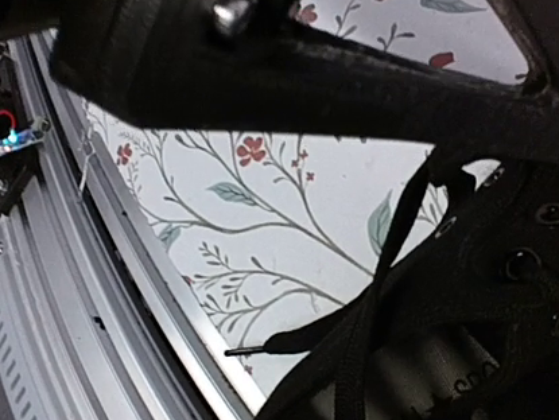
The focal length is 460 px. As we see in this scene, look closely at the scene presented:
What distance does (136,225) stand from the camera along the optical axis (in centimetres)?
24.6

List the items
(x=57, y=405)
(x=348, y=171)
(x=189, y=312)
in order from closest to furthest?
(x=348, y=171), (x=189, y=312), (x=57, y=405)

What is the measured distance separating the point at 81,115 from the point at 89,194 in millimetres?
66

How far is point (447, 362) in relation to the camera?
3.96 inches

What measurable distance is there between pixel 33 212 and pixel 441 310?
29.7 cm

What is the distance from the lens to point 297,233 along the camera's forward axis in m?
0.191

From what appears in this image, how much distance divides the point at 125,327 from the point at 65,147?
0.154 m

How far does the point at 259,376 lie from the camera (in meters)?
0.182

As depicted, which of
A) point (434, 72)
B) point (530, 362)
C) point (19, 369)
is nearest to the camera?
point (434, 72)

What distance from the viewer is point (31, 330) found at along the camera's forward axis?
265 mm

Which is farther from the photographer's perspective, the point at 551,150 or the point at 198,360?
the point at 198,360

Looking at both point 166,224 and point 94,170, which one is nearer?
point 166,224

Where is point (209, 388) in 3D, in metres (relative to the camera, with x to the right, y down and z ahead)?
(-0.033, 0.080, 0.197)

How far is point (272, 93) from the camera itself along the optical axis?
0.061 m

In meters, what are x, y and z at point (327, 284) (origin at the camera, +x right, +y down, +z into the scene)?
(0.019, 0.029, 0.178)

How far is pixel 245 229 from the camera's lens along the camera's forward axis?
0.204 metres

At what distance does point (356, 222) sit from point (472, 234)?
0.264 ft

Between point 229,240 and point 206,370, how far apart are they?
0.199 feet

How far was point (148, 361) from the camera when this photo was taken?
0.712 feet

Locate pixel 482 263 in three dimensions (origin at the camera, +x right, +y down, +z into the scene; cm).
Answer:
(4.5, 1.2, 9.5)

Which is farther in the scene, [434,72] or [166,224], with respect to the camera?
[166,224]

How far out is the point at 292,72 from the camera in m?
0.061
